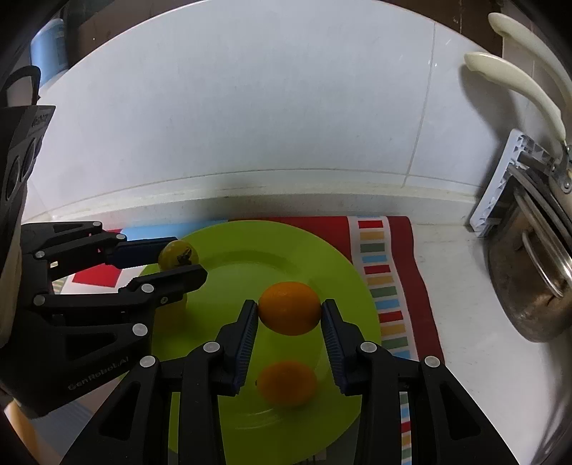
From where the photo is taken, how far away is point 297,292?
4.43 inches

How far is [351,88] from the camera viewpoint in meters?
0.151

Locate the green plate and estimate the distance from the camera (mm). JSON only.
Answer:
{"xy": [343, 272], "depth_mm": 182}

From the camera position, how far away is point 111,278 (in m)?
0.197

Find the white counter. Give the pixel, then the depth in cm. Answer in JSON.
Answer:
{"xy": [465, 322], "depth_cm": 15.9}

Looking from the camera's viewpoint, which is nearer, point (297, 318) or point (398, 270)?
point (297, 318)

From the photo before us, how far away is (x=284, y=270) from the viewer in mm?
198

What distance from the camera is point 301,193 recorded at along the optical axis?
219 mm

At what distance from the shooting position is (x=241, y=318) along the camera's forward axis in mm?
98

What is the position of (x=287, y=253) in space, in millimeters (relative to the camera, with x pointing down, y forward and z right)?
(7, 202, -2)

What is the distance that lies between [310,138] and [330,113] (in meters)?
0.031

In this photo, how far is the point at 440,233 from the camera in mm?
239

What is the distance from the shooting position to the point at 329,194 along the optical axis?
0.219 meters

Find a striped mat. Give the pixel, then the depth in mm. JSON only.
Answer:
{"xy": [379, 287], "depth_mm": 189}

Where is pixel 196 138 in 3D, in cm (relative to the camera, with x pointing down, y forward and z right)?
(-10.4, 18.3, -9.1)

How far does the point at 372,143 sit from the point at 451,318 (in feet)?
0.626

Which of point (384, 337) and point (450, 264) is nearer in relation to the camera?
point (384, 337)

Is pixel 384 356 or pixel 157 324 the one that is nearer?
pixel 384 356

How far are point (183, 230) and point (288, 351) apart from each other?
17.3cm

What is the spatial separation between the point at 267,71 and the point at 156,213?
197 millimetres

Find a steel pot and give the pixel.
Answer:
(528, 287)
